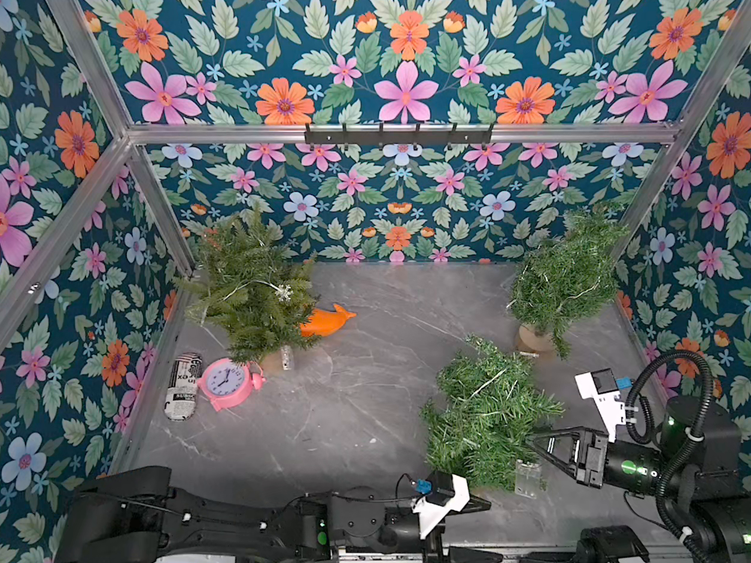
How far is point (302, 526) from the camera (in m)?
0.567
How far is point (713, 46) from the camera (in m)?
0.833
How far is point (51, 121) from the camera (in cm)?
76.1
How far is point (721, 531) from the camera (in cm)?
42.7
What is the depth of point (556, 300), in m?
0.827
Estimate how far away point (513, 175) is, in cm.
105.7
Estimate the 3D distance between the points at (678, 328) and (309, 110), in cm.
94.9
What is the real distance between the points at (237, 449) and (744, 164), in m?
1.122
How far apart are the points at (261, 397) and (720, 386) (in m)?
0.953
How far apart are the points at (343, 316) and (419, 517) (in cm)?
59.4
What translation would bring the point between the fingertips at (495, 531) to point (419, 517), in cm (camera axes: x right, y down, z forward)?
-10.5, -2.9, -2.0
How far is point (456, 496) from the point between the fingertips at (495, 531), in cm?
12.4
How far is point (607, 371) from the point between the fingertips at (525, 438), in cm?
14.0
